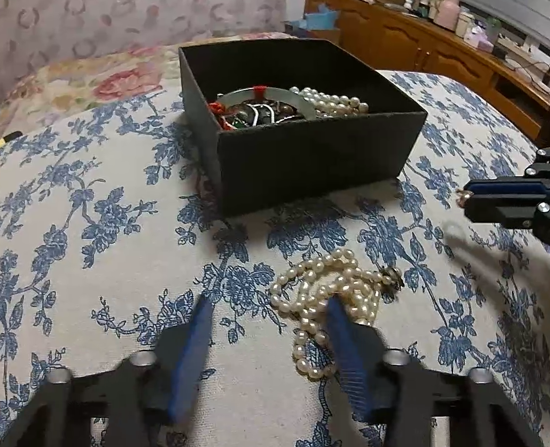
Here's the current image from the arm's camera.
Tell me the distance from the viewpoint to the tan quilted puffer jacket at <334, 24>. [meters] This photo doesn't show any tan quilted puffer jacket.
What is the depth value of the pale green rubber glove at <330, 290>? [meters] I can't see the pale green rubber glove here.
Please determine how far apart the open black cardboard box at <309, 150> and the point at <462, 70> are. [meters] The straight-line distance between the open black cardboard box at <309, 150> and the point at <462, 70> is 1.417 meters.
